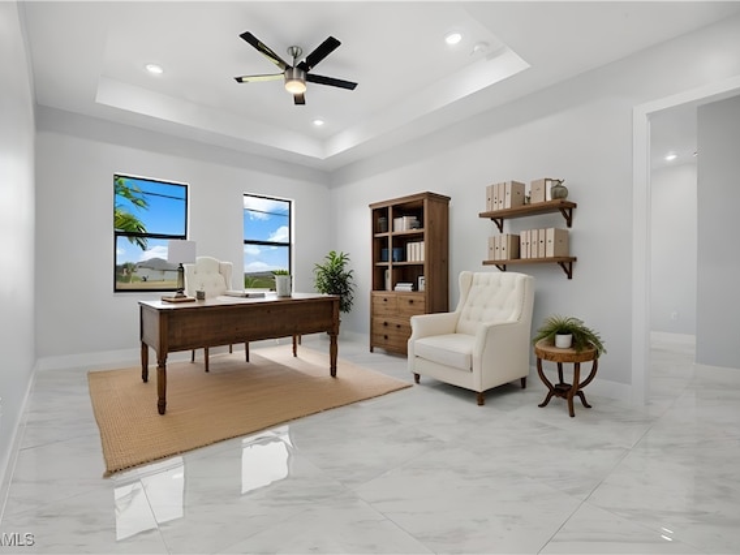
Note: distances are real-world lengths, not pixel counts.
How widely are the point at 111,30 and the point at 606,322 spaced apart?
15.7 feet

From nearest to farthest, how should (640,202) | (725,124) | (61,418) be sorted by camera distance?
1. (61,418)
2. (640,202)
3. (725,124)

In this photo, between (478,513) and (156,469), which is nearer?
(478,513)

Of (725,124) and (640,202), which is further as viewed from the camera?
(725,124)

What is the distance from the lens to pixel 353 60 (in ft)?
12.2

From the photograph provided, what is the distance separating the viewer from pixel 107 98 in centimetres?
398

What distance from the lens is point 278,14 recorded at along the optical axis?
10.0ft

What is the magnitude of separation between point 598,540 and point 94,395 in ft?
11.4

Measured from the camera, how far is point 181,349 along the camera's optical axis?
2794 millimetres

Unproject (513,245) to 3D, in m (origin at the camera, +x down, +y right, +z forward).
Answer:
(-0.31, 1.38, 3.79)

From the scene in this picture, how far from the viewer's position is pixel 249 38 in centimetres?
282

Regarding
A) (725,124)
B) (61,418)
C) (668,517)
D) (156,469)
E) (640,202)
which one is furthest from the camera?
(725,124)

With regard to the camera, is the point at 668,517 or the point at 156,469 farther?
the point at 156,469

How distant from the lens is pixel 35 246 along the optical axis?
392 cm

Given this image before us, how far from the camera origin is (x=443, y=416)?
9.14 ft

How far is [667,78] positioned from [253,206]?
4.79 meters

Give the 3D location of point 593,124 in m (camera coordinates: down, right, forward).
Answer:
(-1.32, 1.93, 3.41)

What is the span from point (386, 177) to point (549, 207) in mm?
2493

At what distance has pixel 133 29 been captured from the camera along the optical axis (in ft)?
10.4

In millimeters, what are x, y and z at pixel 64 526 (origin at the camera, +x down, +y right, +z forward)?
(988, -1211, 1513)

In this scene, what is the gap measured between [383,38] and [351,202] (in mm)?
2843

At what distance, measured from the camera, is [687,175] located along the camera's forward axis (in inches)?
232

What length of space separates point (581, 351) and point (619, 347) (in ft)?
2.44
